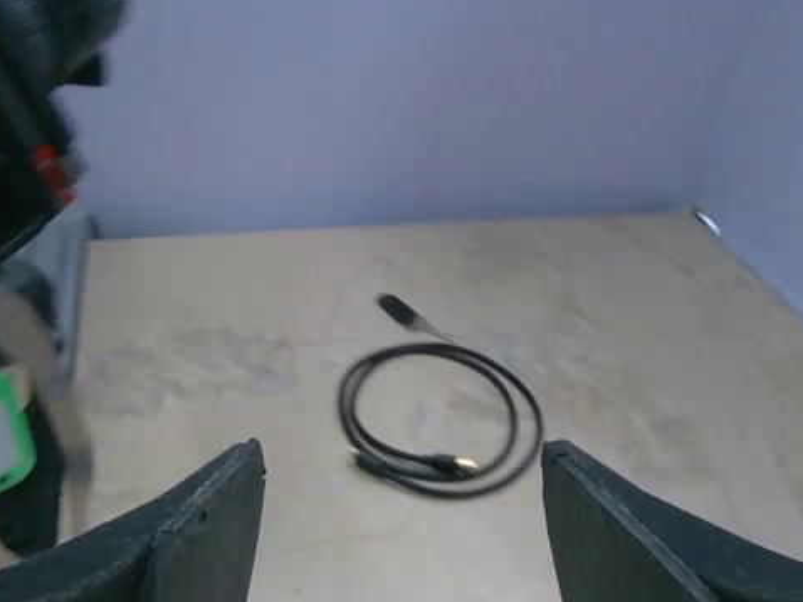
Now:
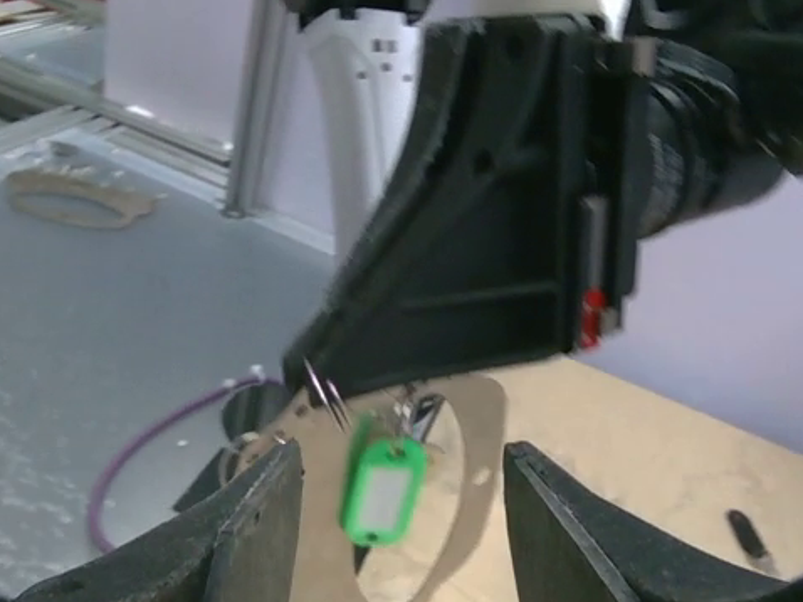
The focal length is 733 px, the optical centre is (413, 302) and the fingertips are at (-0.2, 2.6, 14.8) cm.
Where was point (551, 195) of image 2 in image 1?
out of view
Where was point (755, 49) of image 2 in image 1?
out of view
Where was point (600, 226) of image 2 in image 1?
[5, 86]
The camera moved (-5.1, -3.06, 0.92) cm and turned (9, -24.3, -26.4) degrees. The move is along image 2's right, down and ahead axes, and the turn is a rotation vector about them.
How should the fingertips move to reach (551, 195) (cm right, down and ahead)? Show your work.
Match in image 1: out of view, so can't triangulate
Depth by eye ~ 21.1 cm
Right of the camera = (x - centre x) * depth / focal length = (551 - 413) * 21.1 / 733 = 4.0 cm
Down from the camera = (y - centre y) * depth / focal length = (195 - 302) * 21.1 / 733 = -3.1 cm
From the fingertips = (right, down, depth) - fingertips = (4.0, -3.1, 21.1) - (-0.2, 2.6, 14.8) = (4.2, -5.7, 6.3) cm
Between the fingers? no
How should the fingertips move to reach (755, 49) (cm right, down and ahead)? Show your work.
Match in image 1: out of view, so can't triangulate
Depth by eye ~ 23.4 cm
Right of the camera = (x - centre x) * depth / focal length = (755 - 413) * 23.4 / 733 = 10.9 cm
Down from the camera = (y - centre y) * depth / focal length = (49 - 302) * 23.4 / 733 = -8.1 cm
From the fingertips = (right, down, depth) - fingertips = (10.9, -8.1, 23.4) - (-0.2, 2.6, 14.8) = (11.1, -10.7, 8.6) cm
Between the fingers? no
